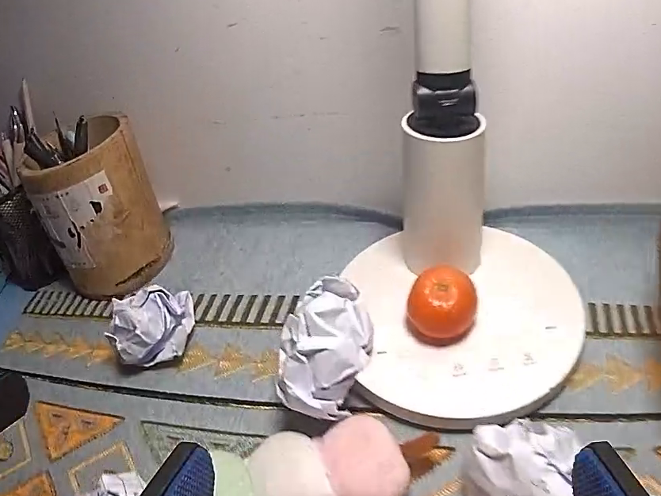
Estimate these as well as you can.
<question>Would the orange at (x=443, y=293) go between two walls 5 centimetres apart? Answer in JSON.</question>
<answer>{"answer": true}</answer>
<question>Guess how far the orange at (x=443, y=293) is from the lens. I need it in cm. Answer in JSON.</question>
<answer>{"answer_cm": 26.0}</answer>
